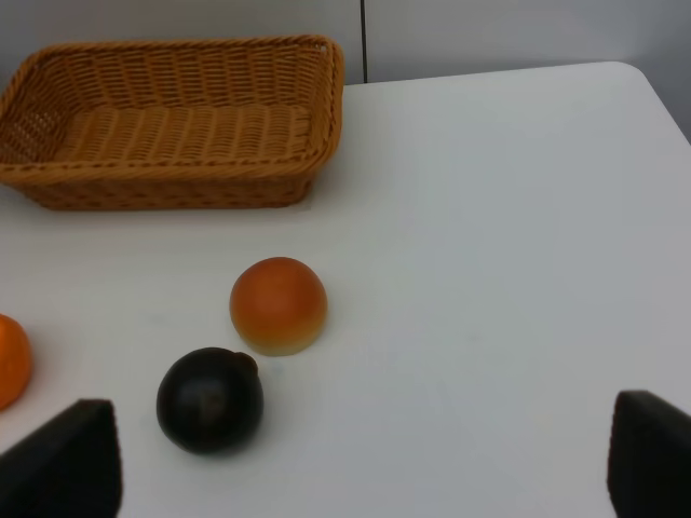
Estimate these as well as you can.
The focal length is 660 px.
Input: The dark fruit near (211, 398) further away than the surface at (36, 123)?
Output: no
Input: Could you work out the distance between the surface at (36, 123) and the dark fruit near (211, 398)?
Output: My estimate is 37 centimeters.
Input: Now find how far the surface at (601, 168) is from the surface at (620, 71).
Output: ~16 centimeters
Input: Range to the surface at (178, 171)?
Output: I'd say 49 centimeters.
